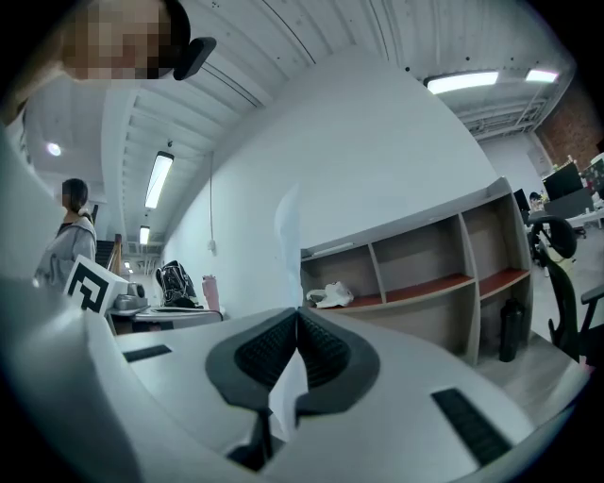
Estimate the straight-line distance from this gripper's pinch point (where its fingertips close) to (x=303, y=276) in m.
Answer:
0.519

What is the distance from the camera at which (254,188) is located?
98.2cm

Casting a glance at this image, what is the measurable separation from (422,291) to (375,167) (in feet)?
1.746

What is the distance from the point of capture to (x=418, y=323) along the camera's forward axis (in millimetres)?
423

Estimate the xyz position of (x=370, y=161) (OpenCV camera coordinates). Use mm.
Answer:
(320, -357, 568)

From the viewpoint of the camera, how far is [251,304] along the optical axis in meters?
0.948

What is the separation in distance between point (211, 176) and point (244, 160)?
652mm

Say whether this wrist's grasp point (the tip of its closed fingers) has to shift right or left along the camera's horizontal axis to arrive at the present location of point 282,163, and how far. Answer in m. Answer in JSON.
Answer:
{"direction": "left", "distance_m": 0.107}

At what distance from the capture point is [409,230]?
378 mm

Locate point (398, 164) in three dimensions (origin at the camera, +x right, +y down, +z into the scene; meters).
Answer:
(0.423, -0.324, 0.502)

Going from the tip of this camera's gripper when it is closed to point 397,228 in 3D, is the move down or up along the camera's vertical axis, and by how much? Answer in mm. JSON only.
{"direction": "up", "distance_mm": 94}

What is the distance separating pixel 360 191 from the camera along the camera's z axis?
1.940ft

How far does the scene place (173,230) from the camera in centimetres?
241.6

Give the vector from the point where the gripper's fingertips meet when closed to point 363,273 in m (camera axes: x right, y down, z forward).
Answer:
(0.274, 0.088, 0.458)

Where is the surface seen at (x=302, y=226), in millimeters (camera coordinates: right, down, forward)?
(11, -67, 745)

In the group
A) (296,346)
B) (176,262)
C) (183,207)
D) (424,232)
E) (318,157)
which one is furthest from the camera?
(183,207)

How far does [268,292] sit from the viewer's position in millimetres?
863

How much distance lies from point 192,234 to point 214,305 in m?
1.274

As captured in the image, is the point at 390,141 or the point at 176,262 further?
the point at 176,262

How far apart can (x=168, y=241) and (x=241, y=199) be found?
3187mm

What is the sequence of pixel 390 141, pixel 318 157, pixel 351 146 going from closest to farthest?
pixel 390 141 < pixel 351 146 < pixel 318 157

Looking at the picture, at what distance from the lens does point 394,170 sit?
51.2 cm

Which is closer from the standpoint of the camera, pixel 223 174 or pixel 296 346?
pixel 296 346

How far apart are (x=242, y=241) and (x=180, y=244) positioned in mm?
1859

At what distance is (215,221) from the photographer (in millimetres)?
1274

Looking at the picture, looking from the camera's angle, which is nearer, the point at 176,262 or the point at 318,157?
the point at 318,157

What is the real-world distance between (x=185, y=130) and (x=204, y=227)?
117.6 centimetres
